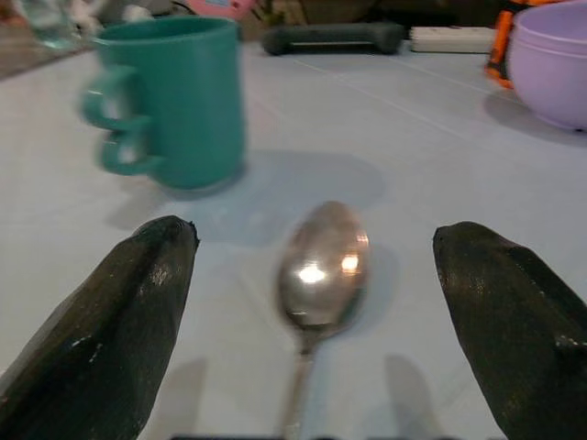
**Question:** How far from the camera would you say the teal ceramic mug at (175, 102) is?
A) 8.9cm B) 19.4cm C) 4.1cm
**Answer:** B)

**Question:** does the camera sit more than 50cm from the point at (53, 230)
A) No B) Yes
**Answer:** A)

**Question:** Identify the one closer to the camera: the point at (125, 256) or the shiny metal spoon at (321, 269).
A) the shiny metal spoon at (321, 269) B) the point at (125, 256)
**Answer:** B)

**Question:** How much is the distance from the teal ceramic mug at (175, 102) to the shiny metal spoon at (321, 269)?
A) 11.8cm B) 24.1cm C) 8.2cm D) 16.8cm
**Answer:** A)

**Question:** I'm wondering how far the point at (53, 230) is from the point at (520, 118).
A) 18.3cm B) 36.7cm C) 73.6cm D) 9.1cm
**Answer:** B)

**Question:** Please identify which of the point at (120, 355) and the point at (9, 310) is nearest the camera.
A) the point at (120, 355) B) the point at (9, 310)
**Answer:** A)

